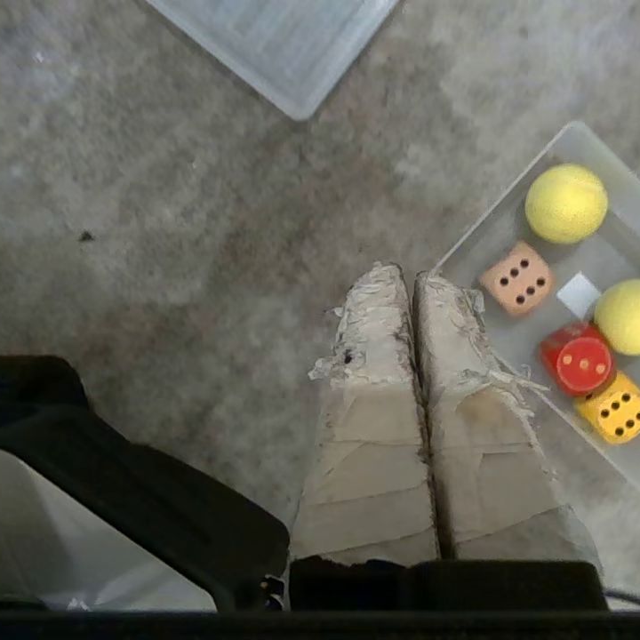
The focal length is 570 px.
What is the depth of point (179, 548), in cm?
33.7
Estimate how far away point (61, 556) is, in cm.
32.1
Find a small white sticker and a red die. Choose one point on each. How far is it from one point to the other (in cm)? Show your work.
Small white sticker: pixel (576, 294), depth ≈ 51.3 cm
Red die: pixel (576, 358), depth ≈ 47.4 cm
Gap across the image ≈ 5.7 cm
Depth gap = 51.3 - 47.4 = 3.9 cm
Distance = √(gap across the image² + depth gap²) = √(5.7² + 3.9²) = 6.9 cm
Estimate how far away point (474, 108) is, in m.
0.497
